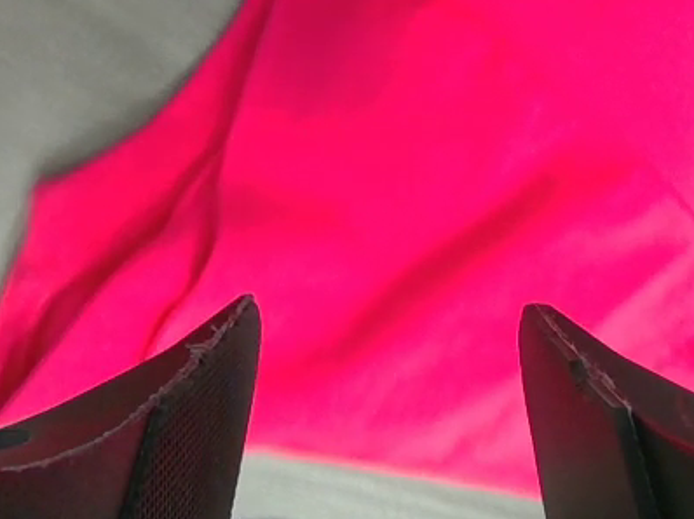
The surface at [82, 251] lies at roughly 7.1in from the camera.
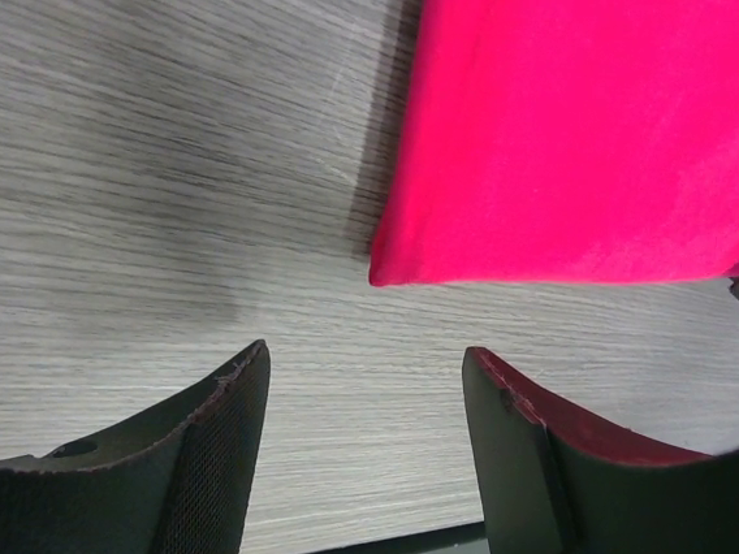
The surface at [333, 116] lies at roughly 5.4in from the camera.
